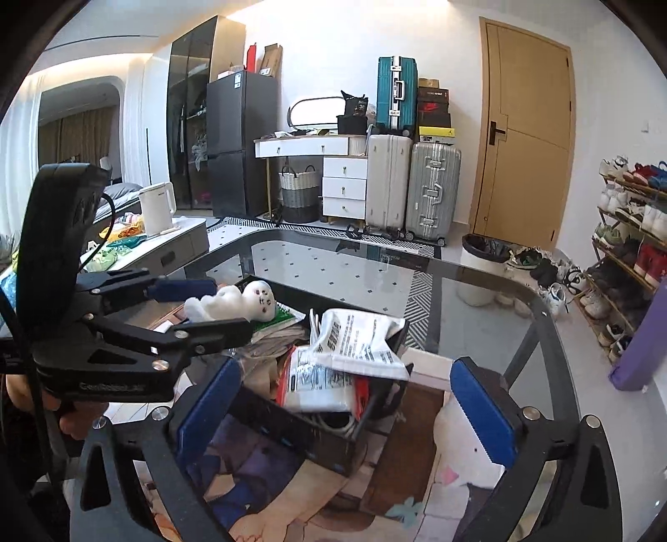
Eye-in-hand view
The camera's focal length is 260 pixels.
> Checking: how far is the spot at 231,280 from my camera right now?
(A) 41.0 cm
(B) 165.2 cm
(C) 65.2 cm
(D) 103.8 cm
A
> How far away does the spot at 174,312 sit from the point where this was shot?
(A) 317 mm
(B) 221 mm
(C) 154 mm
A
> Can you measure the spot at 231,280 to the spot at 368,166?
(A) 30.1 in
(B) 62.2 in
B
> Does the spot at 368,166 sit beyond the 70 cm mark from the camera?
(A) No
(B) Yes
B
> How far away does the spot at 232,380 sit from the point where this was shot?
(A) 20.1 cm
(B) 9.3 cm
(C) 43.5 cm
B
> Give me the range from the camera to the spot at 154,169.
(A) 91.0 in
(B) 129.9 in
A
